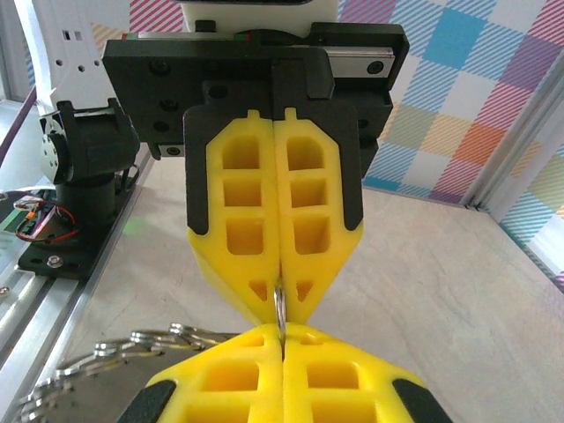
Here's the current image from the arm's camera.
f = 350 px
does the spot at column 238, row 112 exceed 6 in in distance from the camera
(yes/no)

No

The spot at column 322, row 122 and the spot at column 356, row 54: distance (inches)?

~1.5 in

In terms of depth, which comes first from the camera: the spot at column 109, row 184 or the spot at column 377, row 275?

The spot at column 109, row 184

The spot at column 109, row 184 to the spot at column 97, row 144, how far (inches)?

~2.6 in

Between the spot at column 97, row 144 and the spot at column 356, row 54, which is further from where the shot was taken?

The spot at column 97, row 144

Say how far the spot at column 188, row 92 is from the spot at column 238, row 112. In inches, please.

~0.9 in

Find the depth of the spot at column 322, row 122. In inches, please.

~4.1 in

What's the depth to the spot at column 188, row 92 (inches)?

~4.6 in

